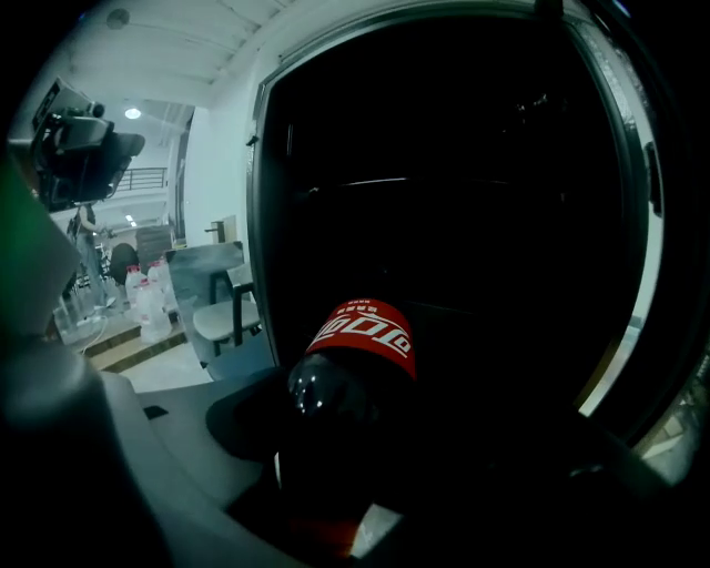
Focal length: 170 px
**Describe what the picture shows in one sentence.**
A fisheye view shows a dark bottle with a red label in front of a large black framed area, with a chair, clear jugs and a person in a bright room to the left.

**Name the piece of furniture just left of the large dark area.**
a chair

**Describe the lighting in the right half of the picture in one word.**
dark

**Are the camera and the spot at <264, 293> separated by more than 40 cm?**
no

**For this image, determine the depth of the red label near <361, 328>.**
around 10.1 cm

